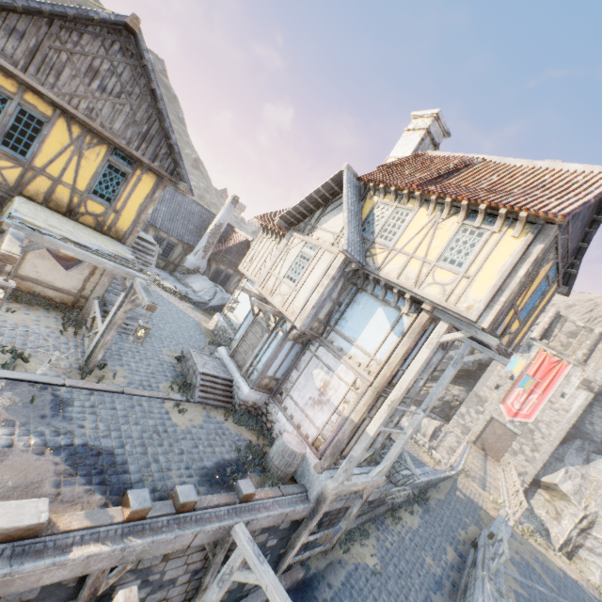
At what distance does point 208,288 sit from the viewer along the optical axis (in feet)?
72.4

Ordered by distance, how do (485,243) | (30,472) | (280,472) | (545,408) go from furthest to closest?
(545,408) → (280,472) → (485,243) → (30,472)

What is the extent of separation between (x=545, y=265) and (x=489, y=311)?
85.1 inches

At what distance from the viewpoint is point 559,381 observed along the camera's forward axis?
33.1 meters

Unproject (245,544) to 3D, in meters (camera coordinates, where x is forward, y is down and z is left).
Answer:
(6.43, 5.19, 1.19)

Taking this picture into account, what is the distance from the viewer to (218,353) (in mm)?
13328

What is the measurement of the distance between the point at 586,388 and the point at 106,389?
4313 centimetres

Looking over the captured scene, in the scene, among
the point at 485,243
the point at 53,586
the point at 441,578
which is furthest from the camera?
the point at 441,578

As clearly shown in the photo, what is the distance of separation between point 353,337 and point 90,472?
775 cm

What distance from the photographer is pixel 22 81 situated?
7.91 m

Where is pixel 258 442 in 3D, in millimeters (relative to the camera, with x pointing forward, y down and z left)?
(10297, 4843, 1464)

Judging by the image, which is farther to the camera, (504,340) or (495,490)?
(495,490)

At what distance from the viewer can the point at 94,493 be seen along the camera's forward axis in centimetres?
567

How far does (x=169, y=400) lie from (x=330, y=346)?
5587mm

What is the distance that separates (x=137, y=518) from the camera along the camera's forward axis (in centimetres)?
557

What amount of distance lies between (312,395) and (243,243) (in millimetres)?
17581

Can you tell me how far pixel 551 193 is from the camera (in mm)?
8266

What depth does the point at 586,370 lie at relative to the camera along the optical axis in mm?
32156

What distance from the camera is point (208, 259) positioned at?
24266mm

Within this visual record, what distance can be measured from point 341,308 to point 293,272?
97.2 inches

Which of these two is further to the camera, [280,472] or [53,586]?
[280,472]

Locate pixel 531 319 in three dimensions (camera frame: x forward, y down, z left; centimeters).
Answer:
(978, 60, -750)

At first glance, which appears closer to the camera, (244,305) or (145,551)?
(145,551)
